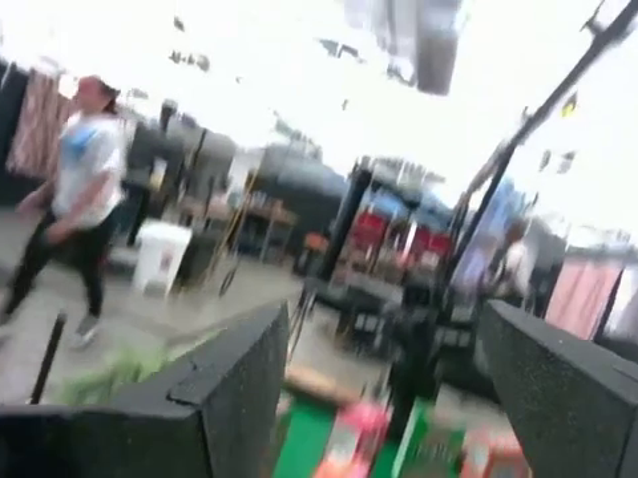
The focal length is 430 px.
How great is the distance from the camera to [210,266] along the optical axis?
16.314 ft

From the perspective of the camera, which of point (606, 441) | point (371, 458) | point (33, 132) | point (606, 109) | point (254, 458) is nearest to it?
point (606, 441)

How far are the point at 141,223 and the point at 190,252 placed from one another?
1.966ft

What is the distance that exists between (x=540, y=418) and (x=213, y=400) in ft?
0.194

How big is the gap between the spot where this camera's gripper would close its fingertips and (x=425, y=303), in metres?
0.557

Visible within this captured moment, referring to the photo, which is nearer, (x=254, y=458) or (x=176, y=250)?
(x=254, y=458)

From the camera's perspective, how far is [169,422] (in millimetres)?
51

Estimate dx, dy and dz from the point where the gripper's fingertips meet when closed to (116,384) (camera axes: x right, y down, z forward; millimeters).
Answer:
(-218, 124, 329)

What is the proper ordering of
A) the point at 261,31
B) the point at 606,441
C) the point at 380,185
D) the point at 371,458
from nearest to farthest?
the point at 606,441
the point at 371,458
the point at 380,185
the point at 261,31

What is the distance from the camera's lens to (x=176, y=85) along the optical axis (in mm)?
5074

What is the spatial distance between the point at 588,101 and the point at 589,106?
5.4 centimetres

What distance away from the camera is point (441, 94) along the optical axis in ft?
14.769

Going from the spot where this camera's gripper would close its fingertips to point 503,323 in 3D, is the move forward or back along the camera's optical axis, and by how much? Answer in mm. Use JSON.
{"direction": "back", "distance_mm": 18}

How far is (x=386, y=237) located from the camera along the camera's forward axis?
14.688 ft

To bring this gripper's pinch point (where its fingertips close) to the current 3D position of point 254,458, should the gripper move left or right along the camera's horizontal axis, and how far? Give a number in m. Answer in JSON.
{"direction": "left", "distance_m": 0.030}

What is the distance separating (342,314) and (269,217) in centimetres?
432.0

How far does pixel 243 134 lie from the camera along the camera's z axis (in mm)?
5291

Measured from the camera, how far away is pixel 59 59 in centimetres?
513.9

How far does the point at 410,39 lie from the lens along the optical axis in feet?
13.667

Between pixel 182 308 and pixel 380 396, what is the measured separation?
10.769 ft

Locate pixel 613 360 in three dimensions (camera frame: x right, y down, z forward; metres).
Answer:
(0.051, 0.021, 0.070)

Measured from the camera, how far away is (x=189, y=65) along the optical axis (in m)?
4.995

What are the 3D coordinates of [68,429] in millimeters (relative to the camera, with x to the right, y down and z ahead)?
(-21, 16, 37)

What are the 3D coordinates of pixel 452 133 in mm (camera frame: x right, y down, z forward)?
(1515, -1194, 4786)

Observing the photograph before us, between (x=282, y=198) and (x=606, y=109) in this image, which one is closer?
(x=606, y=109)

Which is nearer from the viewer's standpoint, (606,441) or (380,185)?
(606,441)

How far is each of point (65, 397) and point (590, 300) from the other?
18.118 feet
